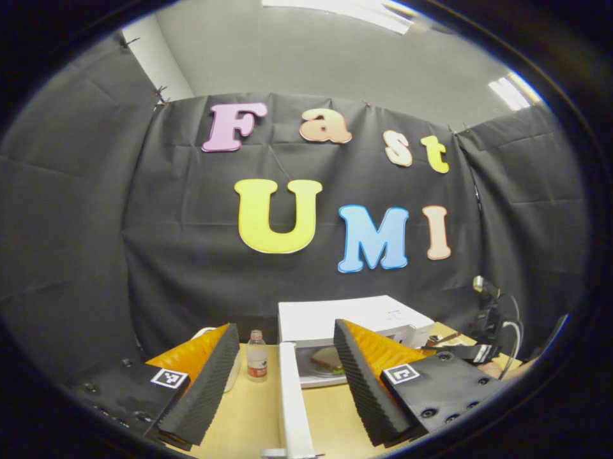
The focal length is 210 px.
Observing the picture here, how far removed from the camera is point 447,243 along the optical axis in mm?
946

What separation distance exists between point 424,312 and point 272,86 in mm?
2829

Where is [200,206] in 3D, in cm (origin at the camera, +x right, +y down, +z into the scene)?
(-41.1, -10.4, 71.9)

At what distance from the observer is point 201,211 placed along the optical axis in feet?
2.349

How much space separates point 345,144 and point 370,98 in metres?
1.833

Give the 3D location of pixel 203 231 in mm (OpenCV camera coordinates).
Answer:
(-391, 6, 706)

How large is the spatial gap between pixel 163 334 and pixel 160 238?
506mm

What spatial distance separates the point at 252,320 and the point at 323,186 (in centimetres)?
69.5

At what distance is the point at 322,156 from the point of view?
2.877 feet

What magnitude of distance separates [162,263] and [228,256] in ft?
0.923

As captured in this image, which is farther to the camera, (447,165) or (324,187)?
(447,165)

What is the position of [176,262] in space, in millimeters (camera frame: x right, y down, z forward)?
(-498, 144, 662)

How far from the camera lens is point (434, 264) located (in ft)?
3.026

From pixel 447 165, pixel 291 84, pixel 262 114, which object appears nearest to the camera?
pixel 262 114

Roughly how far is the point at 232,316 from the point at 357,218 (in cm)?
68.6

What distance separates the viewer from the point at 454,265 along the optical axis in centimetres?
93.1

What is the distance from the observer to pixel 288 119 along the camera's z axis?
0.882 m

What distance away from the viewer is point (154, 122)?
67.7 centimetres

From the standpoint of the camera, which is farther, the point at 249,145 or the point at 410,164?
the point at 410,164

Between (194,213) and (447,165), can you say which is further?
(447,165)

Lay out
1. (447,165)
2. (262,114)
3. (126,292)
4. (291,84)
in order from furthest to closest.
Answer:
(291,84) → (447,165) → (262,114) → (126,292)

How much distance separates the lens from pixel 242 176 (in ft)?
2.567

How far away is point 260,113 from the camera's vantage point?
862mm
